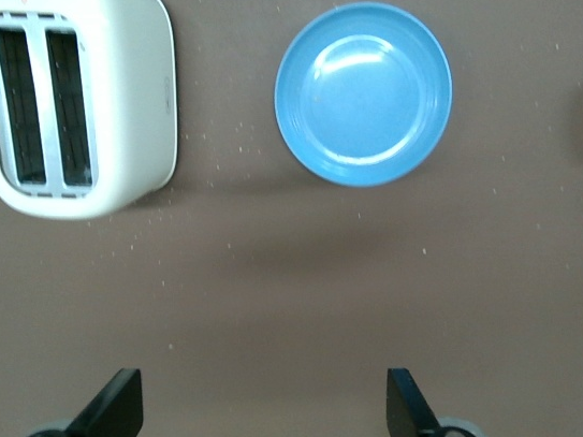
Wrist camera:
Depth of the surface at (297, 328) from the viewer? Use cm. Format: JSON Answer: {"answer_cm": 58.3}
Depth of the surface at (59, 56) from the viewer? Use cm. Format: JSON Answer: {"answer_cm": 34.9}
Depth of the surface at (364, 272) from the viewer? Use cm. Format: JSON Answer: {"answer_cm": 55.6}
